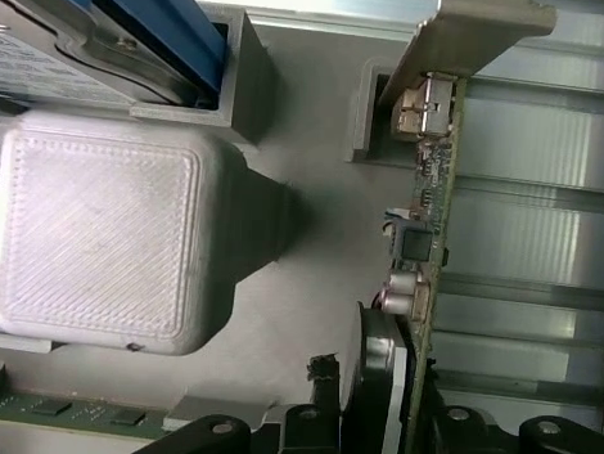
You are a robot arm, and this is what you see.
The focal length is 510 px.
- Give me the direct distance from the spot at pixel (539, 12) to the gpu at (427, 167). Measure in millimeters.
- I get 58 millimeters.
- What distance separates the gpu at (427, 167) from the camera, in millimeters?
- Around 130 millimeters.
- Pick the nearer of the round black fan at (382, 347) and the long silver end bracket at (472, 28).
- The long silver end bracket is closest.
